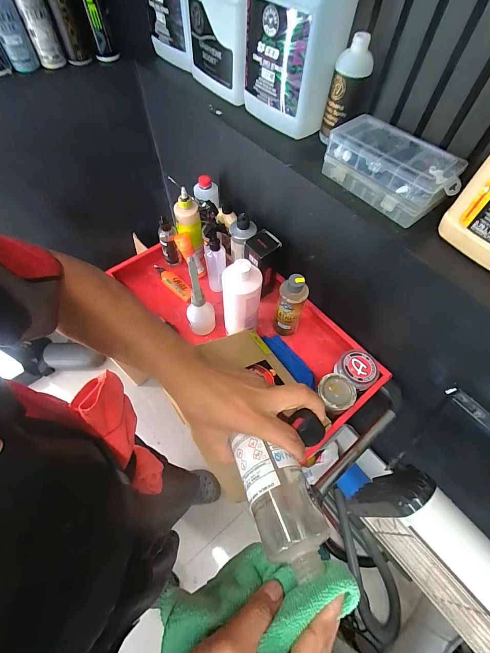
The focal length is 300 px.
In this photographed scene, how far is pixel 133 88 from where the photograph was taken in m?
0.732

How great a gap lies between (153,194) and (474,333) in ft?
3.237

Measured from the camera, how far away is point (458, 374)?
536 millimetres

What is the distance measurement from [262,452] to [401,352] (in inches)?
16.78

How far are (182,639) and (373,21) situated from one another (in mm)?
783

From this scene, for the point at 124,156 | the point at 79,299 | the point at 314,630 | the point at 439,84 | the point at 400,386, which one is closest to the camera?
the point at 314,630

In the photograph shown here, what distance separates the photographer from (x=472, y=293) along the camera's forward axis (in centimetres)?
47.7

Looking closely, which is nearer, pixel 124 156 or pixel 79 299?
pixel 79 299

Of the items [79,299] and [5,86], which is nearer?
[79,299]

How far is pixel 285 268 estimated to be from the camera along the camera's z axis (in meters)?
0.743

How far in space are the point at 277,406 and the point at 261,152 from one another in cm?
53.0

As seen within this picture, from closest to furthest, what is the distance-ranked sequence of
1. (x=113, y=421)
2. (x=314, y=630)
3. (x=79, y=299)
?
1. (x=314, y=630)
2. (x=79, y=299)
3. (x=113, y=421)

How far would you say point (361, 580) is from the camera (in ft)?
3.291

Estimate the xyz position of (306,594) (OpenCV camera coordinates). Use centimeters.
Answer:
(4.8, 21.0, 23.8)

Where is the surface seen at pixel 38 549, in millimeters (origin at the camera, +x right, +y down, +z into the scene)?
(-162, 175, 239)

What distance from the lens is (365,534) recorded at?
104.7 centimetres

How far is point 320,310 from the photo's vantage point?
2.397 feet

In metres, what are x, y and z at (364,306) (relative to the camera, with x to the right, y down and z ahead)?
(0.245, -0.041, 0.622)

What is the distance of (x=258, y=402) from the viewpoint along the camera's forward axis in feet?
1.008

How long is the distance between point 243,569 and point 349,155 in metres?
0.570

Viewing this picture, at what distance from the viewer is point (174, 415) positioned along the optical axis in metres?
1.350

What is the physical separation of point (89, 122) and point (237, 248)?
53.8 cm
